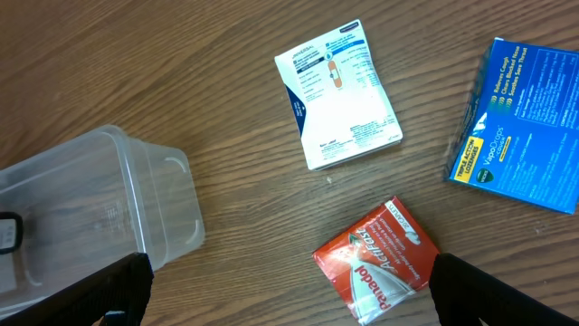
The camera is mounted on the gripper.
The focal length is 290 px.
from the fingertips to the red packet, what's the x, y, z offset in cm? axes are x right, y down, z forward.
(7.1, 4.6, 14.2)
